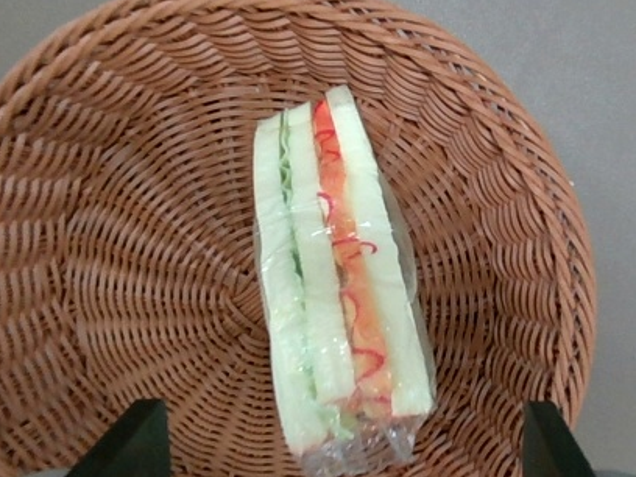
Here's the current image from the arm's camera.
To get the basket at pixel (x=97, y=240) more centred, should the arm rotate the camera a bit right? No
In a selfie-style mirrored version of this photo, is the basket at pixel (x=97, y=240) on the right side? Yes
